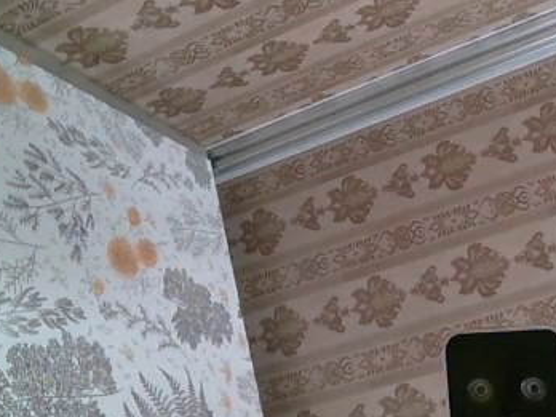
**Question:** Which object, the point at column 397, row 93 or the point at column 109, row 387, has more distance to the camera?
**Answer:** the point at column 397, row 93

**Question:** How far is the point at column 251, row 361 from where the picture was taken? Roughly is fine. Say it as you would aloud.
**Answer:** seventy-seven centimetres

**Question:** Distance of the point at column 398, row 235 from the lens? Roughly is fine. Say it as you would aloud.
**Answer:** seventy-nine centimetres

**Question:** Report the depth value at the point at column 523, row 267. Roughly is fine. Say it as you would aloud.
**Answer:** seventy-one centimetres

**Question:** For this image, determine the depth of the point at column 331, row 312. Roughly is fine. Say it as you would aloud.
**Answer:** eighty-one centimetres

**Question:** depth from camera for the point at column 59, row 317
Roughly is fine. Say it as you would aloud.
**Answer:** fifty-one centimetres

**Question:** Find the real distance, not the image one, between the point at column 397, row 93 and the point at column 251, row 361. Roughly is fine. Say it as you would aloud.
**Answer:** thirty-nine centimetres

